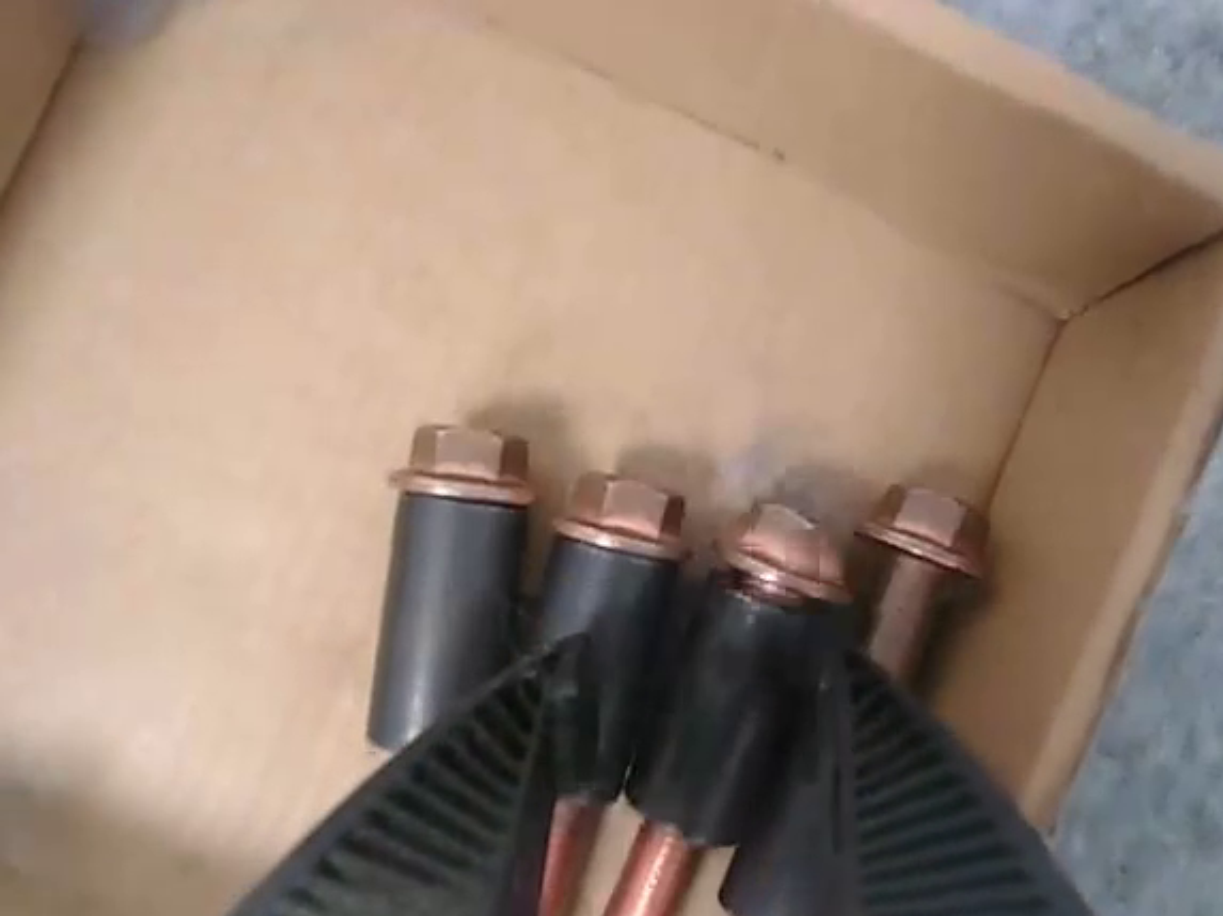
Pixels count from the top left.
Camera distance of the copper-coloured bolt at 472,464? [cm]
Its depth is about 13.7 cm.
Give me the width of the copper-coloured bolt at 472,464, please. [cm]
About 1.1 cm.
Estimate depth: the copper bolt at 652,887. [cm]
I'd say 14.2 cm.
